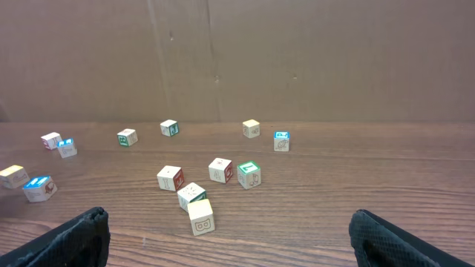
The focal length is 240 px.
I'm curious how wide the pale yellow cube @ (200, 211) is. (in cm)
2.9 cm.
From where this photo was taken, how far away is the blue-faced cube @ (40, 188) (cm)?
39.2 cm.
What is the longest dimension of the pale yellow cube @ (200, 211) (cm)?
4.1 cm.
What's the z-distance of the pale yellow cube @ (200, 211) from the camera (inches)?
12.3 in.
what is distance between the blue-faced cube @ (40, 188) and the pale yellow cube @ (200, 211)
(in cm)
28.7 cm.
